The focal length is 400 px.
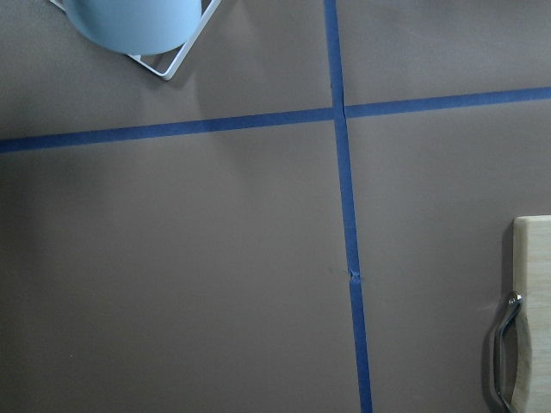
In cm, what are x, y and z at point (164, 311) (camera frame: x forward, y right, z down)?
(32.7, -9.1, 8.4)

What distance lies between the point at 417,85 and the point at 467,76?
0.137ft

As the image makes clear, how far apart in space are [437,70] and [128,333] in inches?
12.96

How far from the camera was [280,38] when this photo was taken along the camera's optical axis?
31.5 centimetres

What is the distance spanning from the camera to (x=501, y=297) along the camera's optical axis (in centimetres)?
33.7

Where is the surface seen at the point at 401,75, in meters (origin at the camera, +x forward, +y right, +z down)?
(0.321, 0.101, -0.107)

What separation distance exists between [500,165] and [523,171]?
0.02 m

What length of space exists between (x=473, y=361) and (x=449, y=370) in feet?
0.07

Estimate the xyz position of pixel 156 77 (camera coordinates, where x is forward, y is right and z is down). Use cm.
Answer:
(31.4, -9.4, -10.3)

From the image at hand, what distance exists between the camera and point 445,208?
0.33 metres

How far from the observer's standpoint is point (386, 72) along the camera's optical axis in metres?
0.32

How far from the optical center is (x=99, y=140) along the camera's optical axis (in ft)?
1.03

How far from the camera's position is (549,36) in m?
0.32

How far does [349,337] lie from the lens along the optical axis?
33.5 cm

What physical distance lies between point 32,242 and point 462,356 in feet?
1.21

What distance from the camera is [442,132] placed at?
12.83 inches

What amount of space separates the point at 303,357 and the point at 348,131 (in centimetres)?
19.1

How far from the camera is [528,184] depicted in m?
0.33
